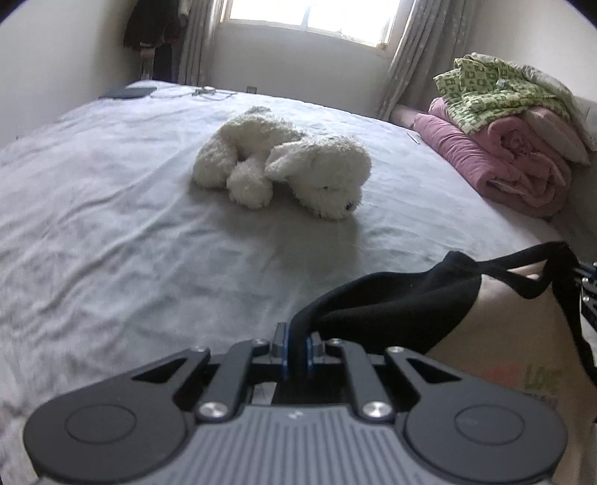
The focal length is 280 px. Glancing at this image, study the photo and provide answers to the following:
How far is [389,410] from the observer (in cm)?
6.1

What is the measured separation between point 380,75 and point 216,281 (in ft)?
7.51

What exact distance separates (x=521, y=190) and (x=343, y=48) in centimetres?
180.4

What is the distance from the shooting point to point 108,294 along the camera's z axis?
231 mm

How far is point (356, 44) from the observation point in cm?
167.3

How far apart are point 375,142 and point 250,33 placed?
5.735 ft

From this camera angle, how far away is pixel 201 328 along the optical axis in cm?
23.5

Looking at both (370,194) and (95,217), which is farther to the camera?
(370,194)

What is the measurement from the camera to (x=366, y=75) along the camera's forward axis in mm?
1818

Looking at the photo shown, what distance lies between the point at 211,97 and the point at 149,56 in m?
1.33

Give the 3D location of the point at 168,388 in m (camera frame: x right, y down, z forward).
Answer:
(-0.035, 0.035, 0.067)

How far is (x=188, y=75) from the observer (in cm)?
175.7

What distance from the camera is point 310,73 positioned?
186.1 cm

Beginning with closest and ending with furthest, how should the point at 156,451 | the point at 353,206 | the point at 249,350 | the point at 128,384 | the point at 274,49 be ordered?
the point at 156,451, the point at 128,384, the point at 249,350, the point at 353,206, the point at 274,49

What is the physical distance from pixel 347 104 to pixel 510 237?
1901 millimetres

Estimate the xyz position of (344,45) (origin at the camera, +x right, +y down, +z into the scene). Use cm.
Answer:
(39.2, -172.2, 168.9)

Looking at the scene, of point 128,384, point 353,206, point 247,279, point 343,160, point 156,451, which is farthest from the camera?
point 353,206

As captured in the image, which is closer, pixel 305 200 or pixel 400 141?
pixel 305 200

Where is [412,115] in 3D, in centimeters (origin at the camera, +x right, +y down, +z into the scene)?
(80.0, -101.2, 159.0)

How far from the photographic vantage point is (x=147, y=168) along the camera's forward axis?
0.43 m

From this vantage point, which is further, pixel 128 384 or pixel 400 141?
pixel 400 141

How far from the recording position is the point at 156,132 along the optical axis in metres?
0.59

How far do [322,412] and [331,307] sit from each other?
0.10m
